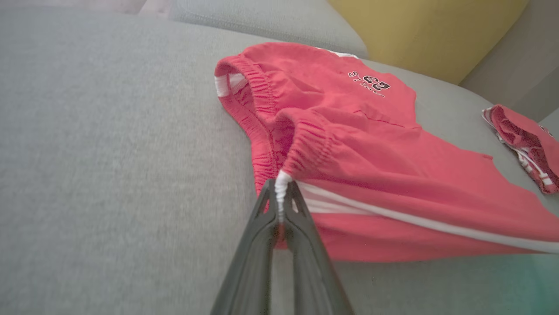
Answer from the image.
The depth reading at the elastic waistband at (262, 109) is 16cm.
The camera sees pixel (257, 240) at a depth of 7cm.
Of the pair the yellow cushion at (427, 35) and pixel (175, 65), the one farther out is the yellow cushion at (427, 35).
